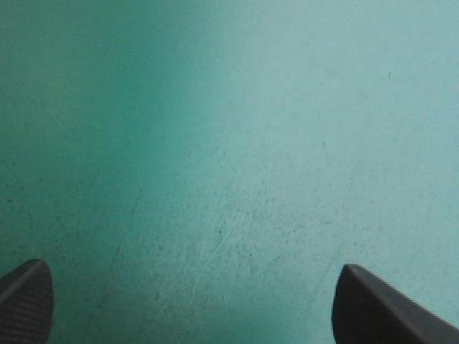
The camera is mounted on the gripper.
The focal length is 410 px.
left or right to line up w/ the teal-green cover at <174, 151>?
Left, that's it.
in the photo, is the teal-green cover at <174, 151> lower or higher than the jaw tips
The teal-green cover at <174, 151> is higher in the photo.
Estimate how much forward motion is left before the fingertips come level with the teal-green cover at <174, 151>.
260 mm along the approach axis.
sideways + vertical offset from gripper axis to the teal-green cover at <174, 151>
Go 15 mm left and 34 mm down.
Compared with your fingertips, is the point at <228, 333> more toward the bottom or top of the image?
The point at <228, 333> is closer to the bottom edge than the fingertips.
